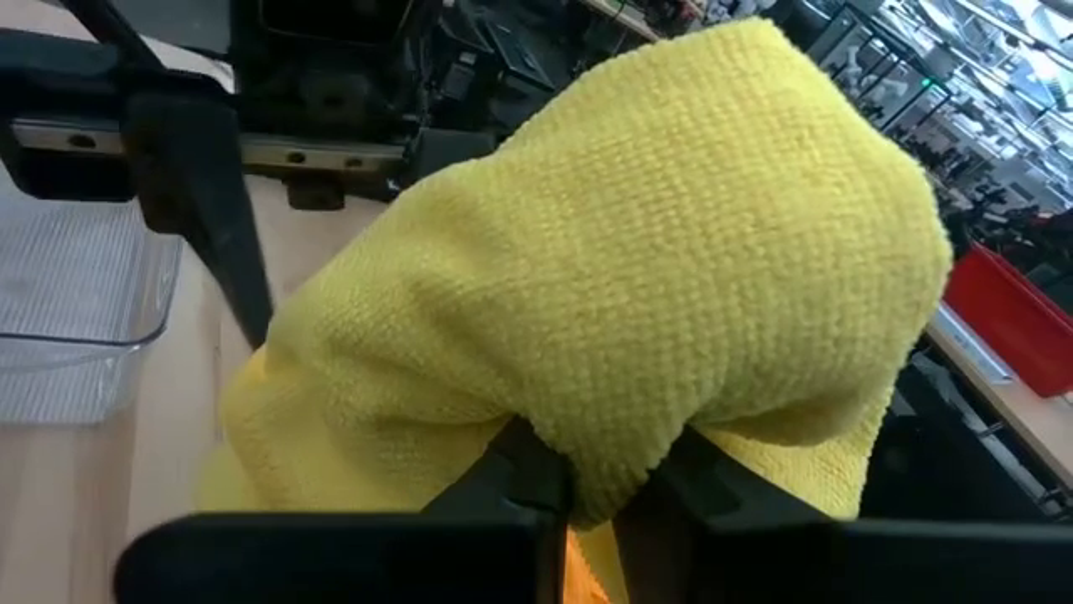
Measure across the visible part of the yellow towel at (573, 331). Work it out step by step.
Real size ≈ 7.3 cm
Opposite edges: (561, 94), (583, 528)
Size in pixels = sqrt((583 - 561)^2 + (528 - 94)^2) = 435 px
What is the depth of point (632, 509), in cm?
8.1
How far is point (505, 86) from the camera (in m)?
2.17
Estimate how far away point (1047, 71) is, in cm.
372.4
